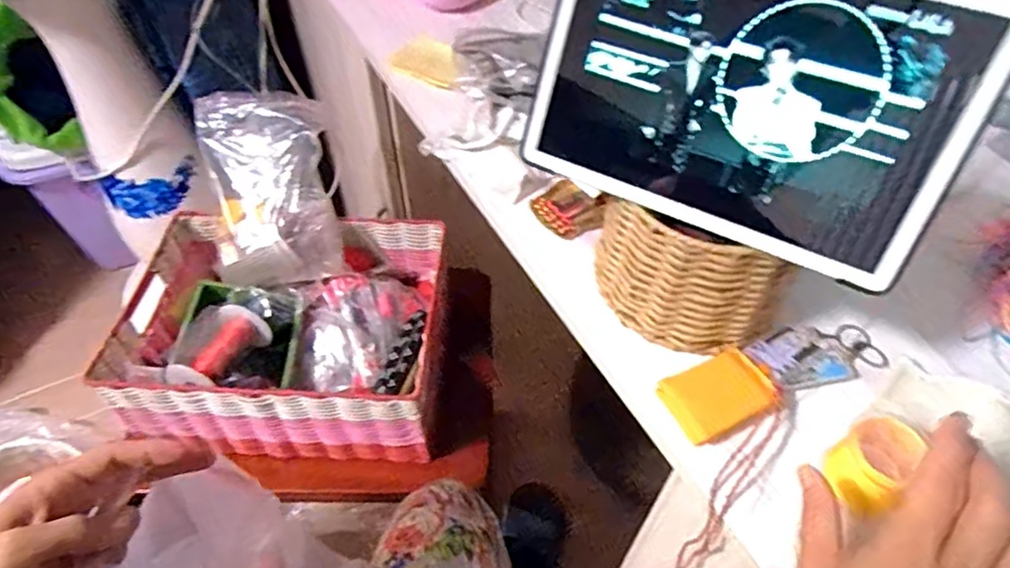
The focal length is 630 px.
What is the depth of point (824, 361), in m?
0.450
